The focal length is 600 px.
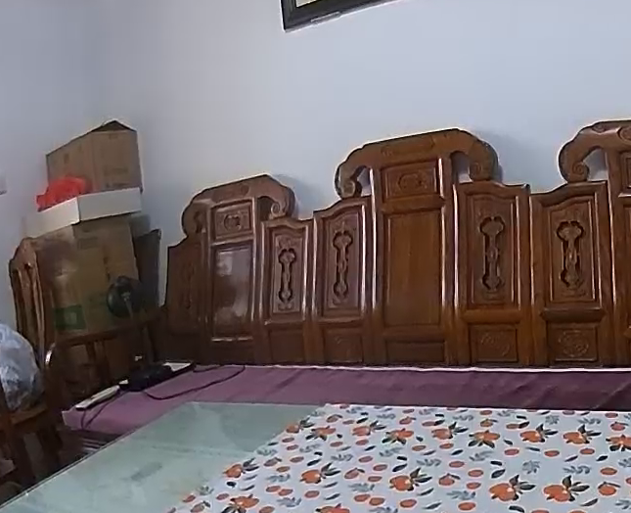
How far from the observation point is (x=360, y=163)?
190.0 cm

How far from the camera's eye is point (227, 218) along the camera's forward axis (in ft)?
7.30

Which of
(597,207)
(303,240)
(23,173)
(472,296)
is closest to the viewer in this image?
(597,207)

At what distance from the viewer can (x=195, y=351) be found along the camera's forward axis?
2.26 metres

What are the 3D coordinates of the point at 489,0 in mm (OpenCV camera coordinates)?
(471, -793, 1654)

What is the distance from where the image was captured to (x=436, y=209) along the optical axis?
1.75 m

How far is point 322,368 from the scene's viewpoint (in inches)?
71.98

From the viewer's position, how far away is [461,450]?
0.80 m

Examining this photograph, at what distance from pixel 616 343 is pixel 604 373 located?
0.379ft

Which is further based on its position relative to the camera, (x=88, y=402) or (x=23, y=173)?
(x=23, y=173)

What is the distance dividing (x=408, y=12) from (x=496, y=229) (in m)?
0.76

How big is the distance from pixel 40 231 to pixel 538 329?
6.260ft

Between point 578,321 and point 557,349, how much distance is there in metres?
0.10

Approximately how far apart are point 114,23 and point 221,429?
2203mm

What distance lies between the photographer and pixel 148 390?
192.5 centimetres

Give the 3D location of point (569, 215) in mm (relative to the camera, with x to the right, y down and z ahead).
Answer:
(673, -130, 1529)

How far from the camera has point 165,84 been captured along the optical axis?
7.933 ft

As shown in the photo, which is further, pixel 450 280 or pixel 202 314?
pixel 202 314

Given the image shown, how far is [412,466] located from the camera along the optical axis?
0.79 metres

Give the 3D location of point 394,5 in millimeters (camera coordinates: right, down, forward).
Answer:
(213, -820, 1825)

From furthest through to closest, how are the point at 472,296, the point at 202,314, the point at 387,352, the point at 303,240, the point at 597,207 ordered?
the point at 202,314
the point at 303,240
the point at 387,352
the point at 472,296
the point at 597,207

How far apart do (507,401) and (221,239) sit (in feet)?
4.29

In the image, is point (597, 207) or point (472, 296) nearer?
point (597, 207)
